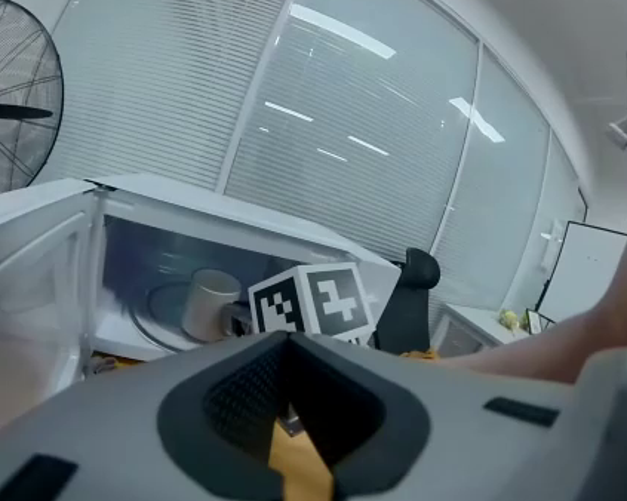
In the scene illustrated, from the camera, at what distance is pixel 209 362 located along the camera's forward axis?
70 mm

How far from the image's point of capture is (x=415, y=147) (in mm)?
970

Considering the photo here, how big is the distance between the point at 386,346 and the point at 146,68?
146.2 centimetres

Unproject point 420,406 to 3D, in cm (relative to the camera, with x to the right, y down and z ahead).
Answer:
(2.9, 4.1, 5.2)

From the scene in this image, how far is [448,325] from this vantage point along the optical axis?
1305mm

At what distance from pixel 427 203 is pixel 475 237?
488 mm

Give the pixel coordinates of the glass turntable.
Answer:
(163, 312)

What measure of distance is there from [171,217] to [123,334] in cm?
19.4

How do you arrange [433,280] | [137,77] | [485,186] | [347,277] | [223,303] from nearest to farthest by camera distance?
[347,277] < [223,303] < [137,77] < [433,280] < [485,186]

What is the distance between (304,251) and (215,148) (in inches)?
26.46

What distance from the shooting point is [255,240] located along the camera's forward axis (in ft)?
0.910

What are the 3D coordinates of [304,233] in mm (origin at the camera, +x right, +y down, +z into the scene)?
(-14, -26, 348)

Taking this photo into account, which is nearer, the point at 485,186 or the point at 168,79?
the point at 168,79

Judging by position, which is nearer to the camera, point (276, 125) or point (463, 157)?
point (276, 125)

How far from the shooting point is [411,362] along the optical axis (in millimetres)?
76

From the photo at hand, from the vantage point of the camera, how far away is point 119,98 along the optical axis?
1.810 ft

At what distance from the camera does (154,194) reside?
21.7cm

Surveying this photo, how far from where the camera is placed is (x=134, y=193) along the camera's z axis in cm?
19.1
